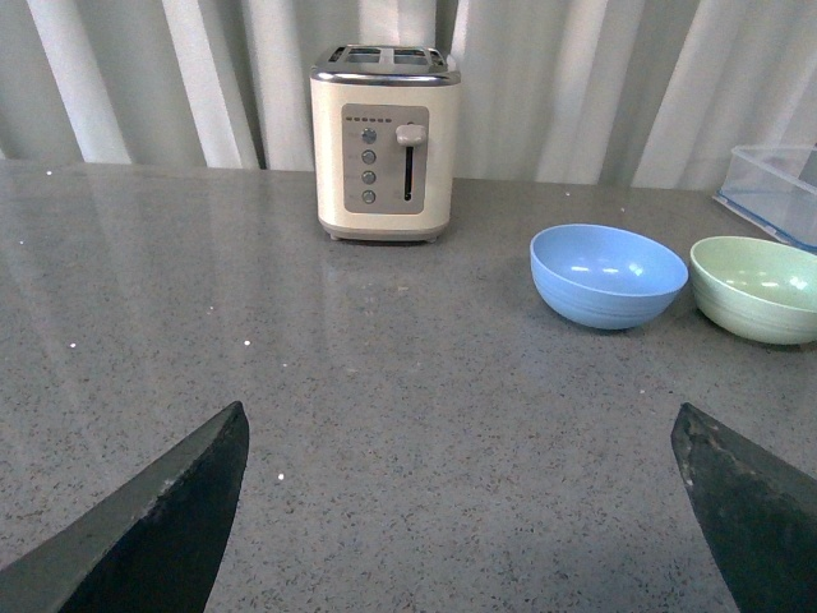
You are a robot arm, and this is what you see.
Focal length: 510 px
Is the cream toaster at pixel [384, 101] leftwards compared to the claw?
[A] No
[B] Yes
[B]
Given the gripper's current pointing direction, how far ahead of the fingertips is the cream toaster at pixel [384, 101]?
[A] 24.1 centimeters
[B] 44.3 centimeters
[B]
